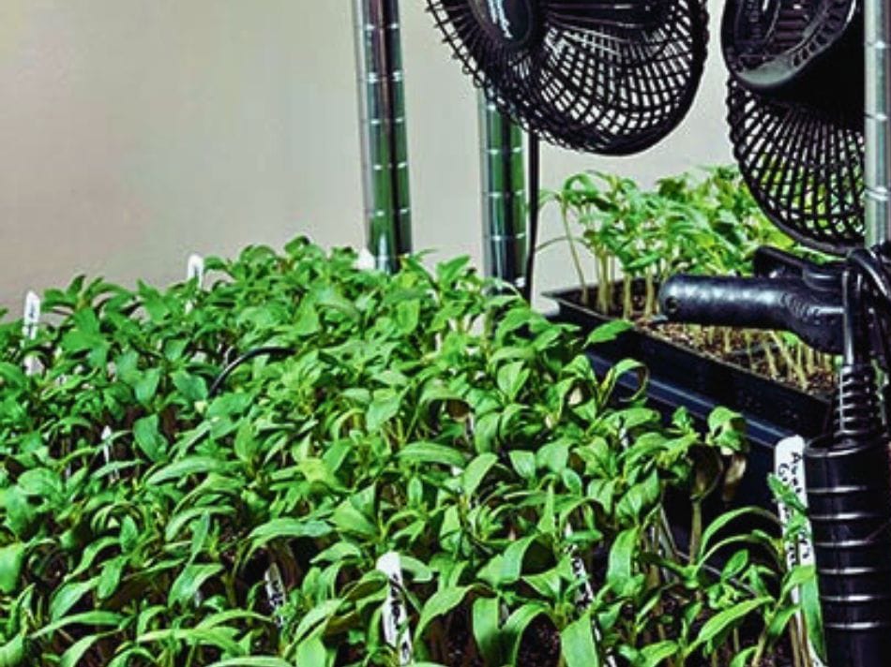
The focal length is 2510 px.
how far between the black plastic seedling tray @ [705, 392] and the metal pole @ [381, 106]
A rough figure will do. 0.3 m
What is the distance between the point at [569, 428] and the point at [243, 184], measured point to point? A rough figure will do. 0.8 m
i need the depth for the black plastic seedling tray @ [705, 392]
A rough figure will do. 1.7 m
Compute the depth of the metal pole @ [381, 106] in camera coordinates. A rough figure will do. 1.7 m
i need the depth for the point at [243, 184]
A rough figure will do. 2.1 m
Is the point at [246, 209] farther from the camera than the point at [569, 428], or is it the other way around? the point at [246, 209]
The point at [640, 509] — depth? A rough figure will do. 1.2 m
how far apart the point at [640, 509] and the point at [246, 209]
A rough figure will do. 1.0 m
